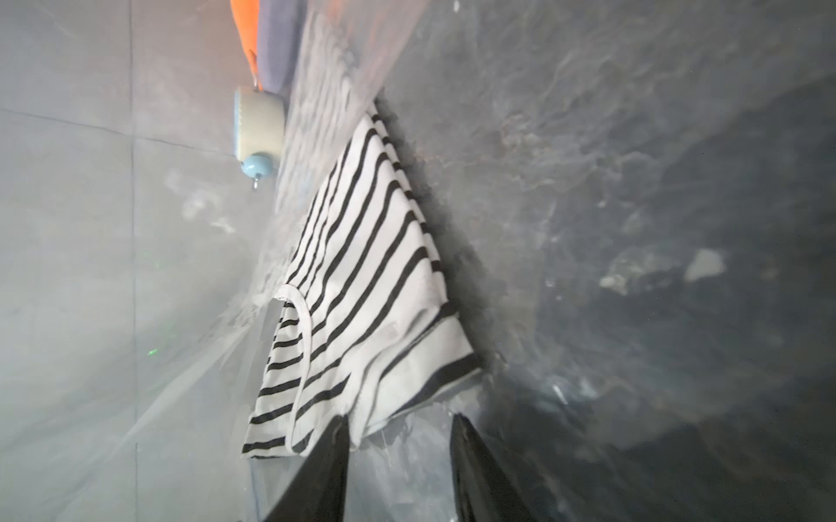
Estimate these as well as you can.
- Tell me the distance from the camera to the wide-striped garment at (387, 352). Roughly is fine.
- 11 cm.
